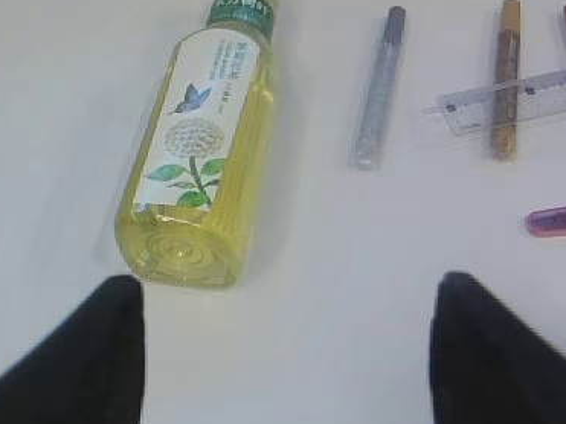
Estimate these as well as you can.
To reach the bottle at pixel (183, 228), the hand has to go left.
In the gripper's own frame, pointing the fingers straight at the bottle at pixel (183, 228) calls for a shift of 45 mm left and 95 mm down.
